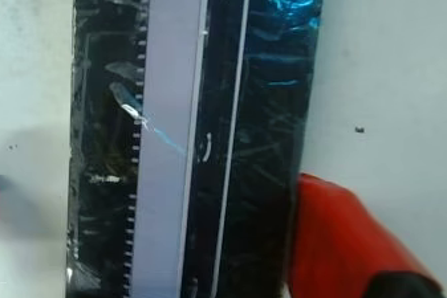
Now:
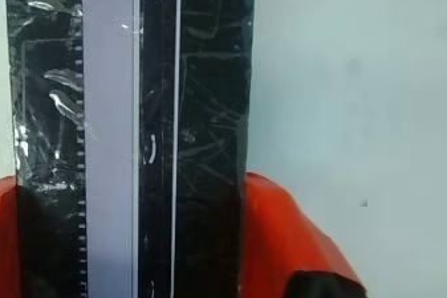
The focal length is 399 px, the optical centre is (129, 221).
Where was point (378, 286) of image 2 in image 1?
[401, 224]
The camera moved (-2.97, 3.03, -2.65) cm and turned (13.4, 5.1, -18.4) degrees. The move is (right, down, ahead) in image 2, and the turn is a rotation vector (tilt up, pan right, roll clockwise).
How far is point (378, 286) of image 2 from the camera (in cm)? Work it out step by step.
Match in image 1: (401, 224)
Lens distortion: small
Corrected for the turn = (401, 224) rotated by (-13.4, -5.1, 18.4) degrees = (336, 396)
Parallax in y = 396 − 286 = 110 px
Pixels from centre = 396 − 221 = 175 px
Depth = (focal length × move down − pixels from centre × move ahead) / parallax = (399 × 3.03 − 175 × (-2.65)) / 110 = (1208.97 − (-463.75)) / 110 = 1672.72 / 110 = 15.2 cm
